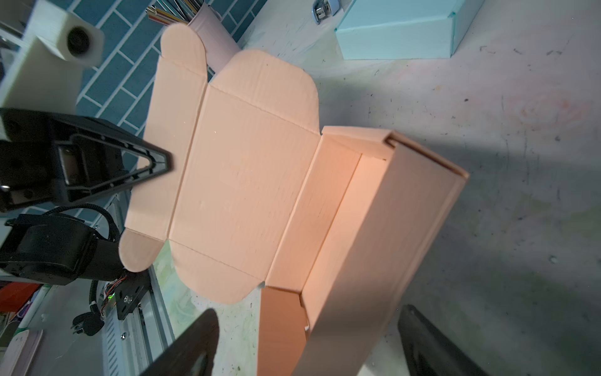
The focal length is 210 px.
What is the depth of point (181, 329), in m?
0.280
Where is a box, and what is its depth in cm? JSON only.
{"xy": [385, 29], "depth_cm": 25.2}
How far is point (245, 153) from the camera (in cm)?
18.3
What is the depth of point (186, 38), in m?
0.163
